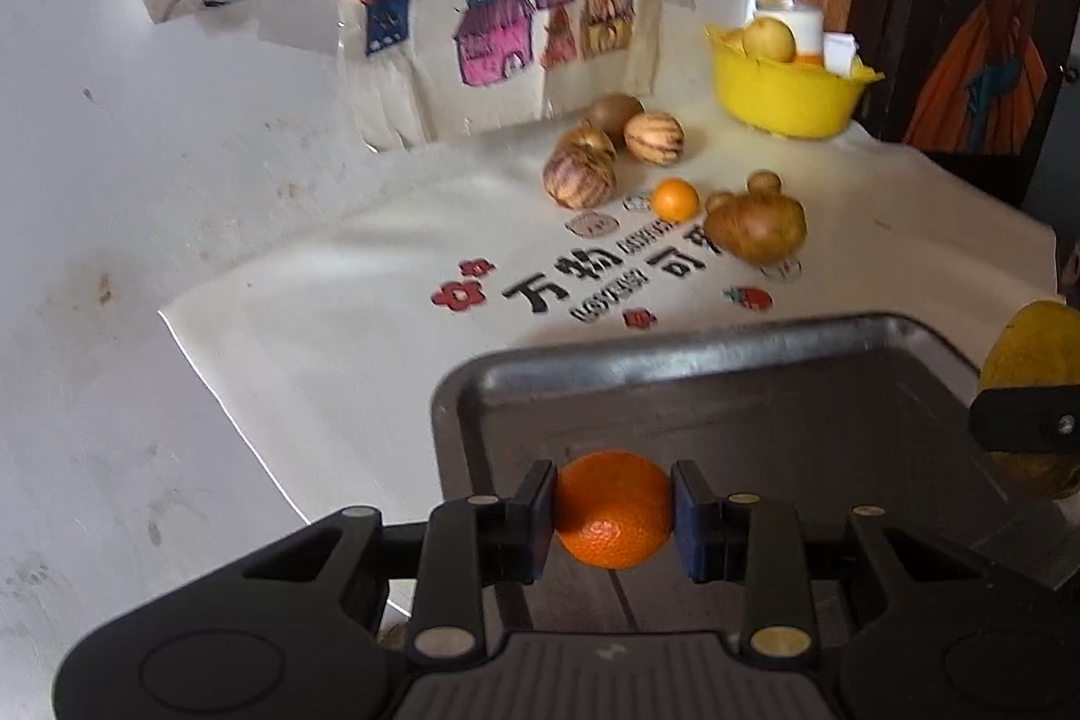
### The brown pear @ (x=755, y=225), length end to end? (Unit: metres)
~0.071 m

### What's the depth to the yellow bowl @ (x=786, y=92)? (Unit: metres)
~0.553 m

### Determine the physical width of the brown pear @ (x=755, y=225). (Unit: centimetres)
~4.9 cm

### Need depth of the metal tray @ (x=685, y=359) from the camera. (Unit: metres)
~0.287 m

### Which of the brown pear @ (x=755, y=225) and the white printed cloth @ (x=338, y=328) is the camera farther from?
the brown pear

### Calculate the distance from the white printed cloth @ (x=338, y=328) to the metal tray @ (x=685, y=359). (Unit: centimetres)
~19.1 cm

